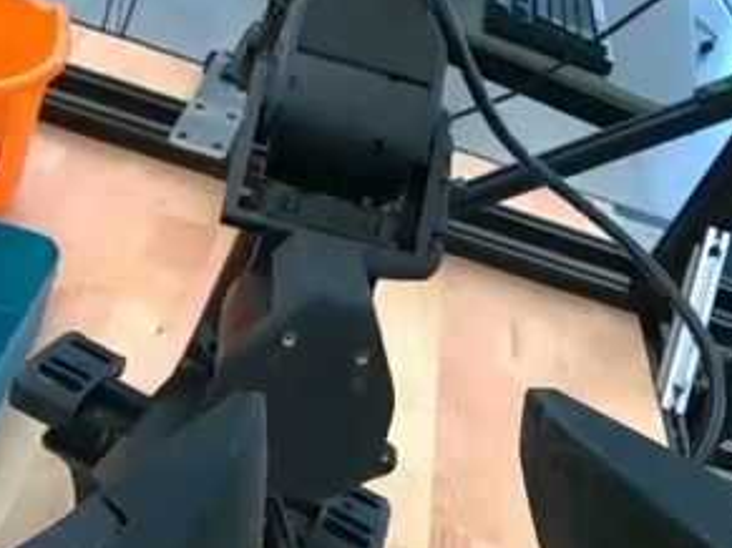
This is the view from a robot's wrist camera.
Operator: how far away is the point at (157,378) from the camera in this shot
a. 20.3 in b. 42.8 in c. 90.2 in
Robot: a
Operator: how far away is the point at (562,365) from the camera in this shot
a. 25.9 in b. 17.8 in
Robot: a
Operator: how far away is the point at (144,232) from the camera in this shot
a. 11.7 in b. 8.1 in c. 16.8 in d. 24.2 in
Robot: d
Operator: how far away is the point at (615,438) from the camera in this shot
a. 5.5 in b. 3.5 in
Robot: b
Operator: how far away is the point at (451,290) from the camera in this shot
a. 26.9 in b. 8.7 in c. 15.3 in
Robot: a
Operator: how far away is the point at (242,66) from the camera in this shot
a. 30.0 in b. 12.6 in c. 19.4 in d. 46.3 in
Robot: a
